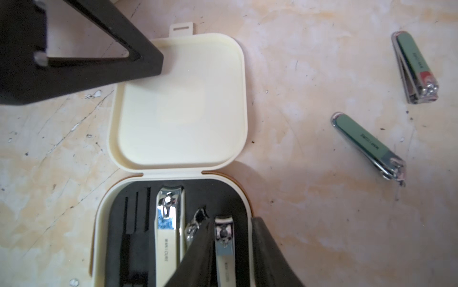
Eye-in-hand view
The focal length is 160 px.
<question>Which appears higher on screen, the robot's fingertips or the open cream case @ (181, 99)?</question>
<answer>the open cream case @ (181, 99)</answer>
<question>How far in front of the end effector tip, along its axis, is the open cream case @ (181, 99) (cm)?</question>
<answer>7.6 centimeters</answer>
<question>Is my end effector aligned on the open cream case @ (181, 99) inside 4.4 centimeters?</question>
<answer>no</answer>
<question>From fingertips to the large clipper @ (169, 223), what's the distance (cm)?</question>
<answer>4.3 centimeters</answer>
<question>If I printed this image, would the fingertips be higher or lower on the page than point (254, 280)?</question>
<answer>higher</answer>
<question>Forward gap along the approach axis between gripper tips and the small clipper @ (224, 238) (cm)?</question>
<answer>0.5 centimeters</answer>
